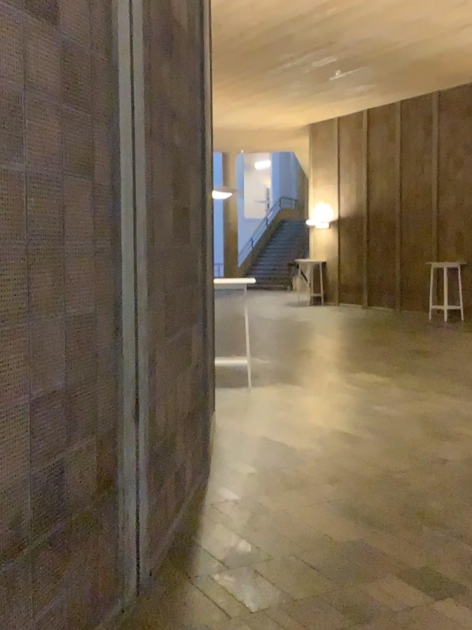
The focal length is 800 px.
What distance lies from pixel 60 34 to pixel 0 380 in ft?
4.04

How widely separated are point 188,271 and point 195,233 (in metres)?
0.24

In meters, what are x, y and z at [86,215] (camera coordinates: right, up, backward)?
(-0.57, 0.38, -3.08)

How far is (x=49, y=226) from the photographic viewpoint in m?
2.76

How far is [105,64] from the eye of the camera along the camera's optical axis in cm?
321

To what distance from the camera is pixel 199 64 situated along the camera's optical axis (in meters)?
4.74

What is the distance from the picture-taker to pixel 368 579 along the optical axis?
3701 mm

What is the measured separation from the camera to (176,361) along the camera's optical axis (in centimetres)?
465

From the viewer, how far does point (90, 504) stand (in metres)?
3.20

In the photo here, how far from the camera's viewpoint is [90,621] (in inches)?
126

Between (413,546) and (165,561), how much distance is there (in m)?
1.24

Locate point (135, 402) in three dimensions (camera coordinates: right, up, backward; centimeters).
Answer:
(-44, -38, -355)

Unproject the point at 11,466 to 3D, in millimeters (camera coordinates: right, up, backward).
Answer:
(-701, -473, -2573)

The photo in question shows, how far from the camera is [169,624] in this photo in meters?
3.34

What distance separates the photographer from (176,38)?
14.9 ft
